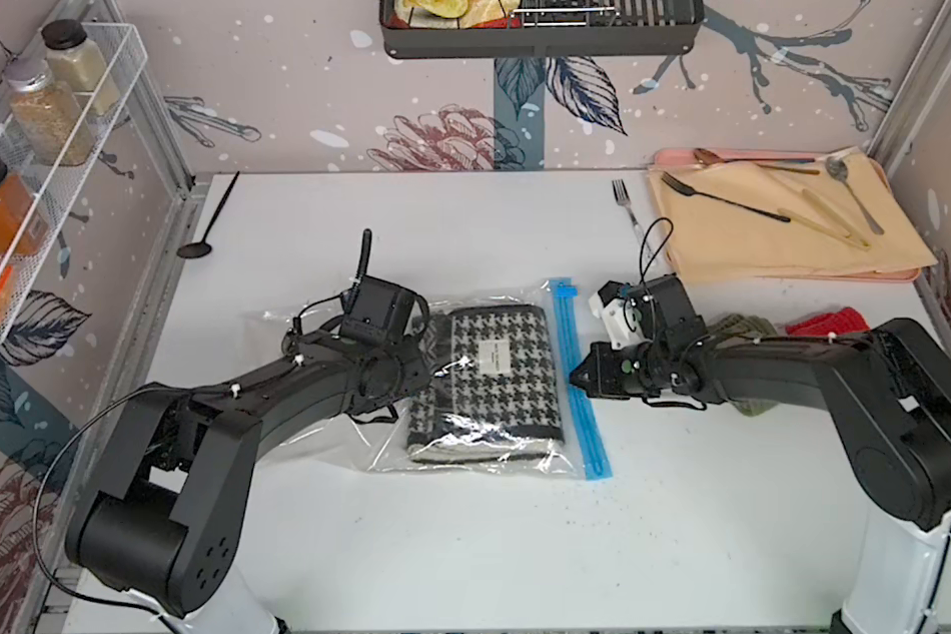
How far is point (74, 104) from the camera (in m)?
0.798
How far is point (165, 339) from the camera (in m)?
1.041
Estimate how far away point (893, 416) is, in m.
0.522
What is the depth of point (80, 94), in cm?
82.0
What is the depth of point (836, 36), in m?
1.120
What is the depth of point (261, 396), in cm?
55.7
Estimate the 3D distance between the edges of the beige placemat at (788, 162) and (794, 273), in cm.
21.9
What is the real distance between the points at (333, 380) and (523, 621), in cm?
37.8
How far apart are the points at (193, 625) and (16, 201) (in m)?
0.435
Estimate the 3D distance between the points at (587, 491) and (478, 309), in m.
0.281
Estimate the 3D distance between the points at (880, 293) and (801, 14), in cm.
43.5
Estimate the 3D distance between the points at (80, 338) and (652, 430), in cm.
78.1
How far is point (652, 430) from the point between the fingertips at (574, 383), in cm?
11.9
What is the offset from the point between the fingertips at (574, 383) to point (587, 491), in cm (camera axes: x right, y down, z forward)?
0.4, 11.1, -10.1
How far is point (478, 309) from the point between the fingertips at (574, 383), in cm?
16.5
